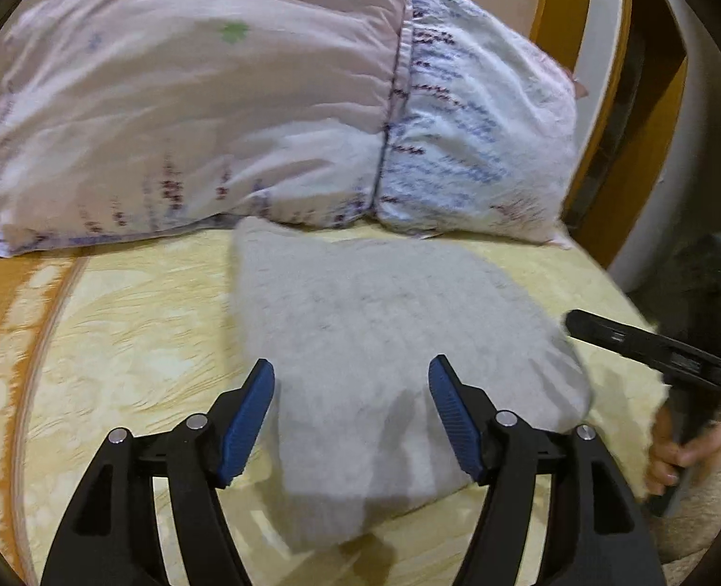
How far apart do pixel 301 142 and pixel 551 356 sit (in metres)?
0.293

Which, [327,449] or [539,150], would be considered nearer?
[327,449]

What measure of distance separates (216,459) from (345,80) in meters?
0.313

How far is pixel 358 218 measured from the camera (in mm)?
364

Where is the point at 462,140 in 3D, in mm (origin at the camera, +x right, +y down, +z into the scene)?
(123, -182, 301)

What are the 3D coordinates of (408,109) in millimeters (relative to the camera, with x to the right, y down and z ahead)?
(59, -217, 295)

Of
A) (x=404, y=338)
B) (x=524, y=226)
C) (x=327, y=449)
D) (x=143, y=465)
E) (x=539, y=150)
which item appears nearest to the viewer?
(x=143, y=465)

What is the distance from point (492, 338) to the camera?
0.616 feet

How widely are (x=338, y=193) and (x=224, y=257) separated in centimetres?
13.6

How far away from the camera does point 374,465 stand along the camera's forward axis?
118 millimetres

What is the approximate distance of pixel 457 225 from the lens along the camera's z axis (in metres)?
0.373

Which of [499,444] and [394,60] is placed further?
[394,60]

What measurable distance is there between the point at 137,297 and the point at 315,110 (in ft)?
0.793

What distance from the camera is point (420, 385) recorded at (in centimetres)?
14.3

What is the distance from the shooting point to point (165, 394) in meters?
0.149

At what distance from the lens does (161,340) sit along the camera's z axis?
17.6cm

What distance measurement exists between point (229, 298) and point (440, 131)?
286 mm

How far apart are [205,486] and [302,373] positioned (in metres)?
0.087

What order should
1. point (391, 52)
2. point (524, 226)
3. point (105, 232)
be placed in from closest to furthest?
point (105, 232), point (391, 52), point (524, 226)

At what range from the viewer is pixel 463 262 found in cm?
26.5

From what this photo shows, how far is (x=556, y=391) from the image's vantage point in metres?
0.168

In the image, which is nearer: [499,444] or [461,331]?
[499,444]

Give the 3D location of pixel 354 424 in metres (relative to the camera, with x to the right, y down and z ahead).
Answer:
(-0.003, 0.060, 0.124)
